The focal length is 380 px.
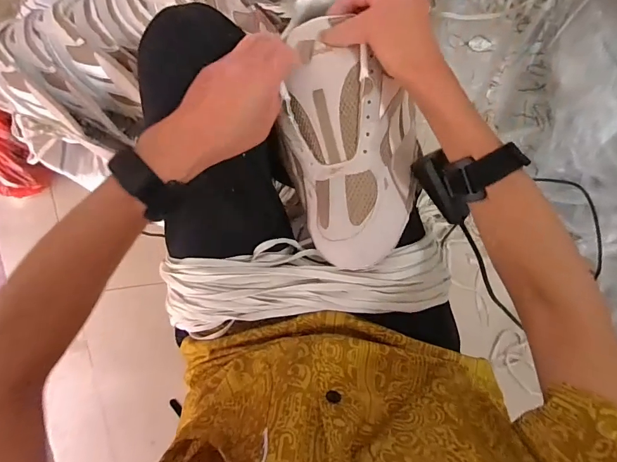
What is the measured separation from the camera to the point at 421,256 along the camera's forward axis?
0.381 meters

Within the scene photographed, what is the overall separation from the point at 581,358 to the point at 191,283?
0.332 meters

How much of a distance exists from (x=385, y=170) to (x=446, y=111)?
0.081 meters

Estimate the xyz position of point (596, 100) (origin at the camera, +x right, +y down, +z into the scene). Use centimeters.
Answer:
(43.1, -19.6, 57.5)

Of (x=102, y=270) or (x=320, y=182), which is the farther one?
(x=320, y=182)

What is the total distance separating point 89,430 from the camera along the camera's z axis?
83.1 centimetres

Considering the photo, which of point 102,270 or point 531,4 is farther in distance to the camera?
point 531,4

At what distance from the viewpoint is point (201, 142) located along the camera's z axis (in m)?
0.278

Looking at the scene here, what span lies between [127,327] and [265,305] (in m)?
0.614

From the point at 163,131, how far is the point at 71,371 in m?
0.843

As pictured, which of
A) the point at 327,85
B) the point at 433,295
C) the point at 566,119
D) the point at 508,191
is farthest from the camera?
the point at 566,119

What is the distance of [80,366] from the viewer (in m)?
0.872

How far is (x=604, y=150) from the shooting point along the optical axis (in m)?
0.596

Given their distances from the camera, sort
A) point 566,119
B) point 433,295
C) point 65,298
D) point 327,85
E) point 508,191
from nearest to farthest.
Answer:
point 65,298 < point 508,191 < point 327,85 < point 433,295 < point 566,119

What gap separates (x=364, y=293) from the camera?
1.252 feet

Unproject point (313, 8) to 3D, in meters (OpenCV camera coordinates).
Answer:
(0.005, -0.223, 0.384)

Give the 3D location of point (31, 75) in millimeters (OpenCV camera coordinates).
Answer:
(-360, -202, 498)

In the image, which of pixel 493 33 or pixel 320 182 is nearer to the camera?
pixel 320 182

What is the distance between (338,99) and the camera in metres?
0.345

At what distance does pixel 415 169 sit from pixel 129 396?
0.826 m

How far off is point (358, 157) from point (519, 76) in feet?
1.597

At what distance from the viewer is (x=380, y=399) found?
33.3 cm

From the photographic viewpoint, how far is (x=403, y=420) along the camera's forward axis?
28.6 cm
